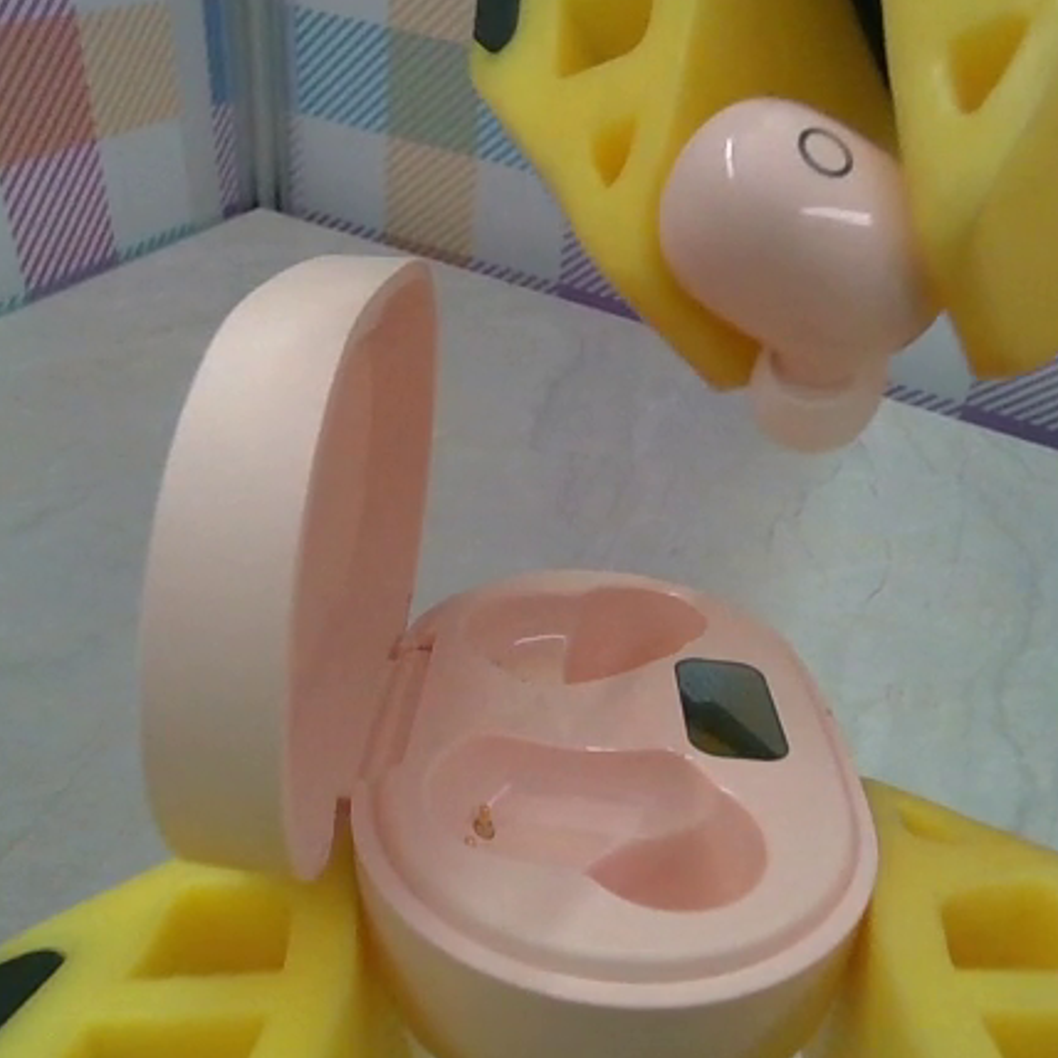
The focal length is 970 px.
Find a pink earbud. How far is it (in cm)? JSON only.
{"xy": [794, 203], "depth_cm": 6.1}
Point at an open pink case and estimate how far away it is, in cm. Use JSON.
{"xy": [572, 846], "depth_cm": 7.1}
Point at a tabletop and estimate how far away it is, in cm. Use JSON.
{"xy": [53, 599], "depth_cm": 44.2}
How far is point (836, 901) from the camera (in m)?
0.063
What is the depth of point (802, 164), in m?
0.062
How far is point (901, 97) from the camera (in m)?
0.064
